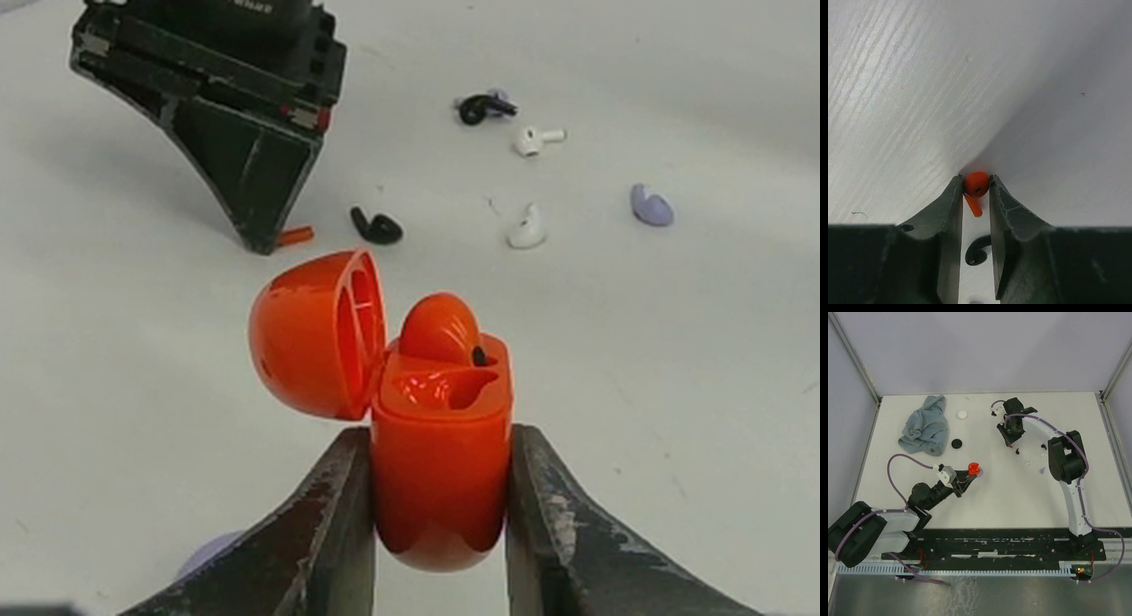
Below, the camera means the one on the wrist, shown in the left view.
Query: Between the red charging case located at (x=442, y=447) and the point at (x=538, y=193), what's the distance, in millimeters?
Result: 352 mm
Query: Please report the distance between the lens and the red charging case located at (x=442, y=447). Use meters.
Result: 0.119 m
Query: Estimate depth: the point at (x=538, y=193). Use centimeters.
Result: 45.6 cm
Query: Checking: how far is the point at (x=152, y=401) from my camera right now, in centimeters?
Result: 35.5 cm
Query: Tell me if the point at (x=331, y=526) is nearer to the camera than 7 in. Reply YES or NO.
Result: YES
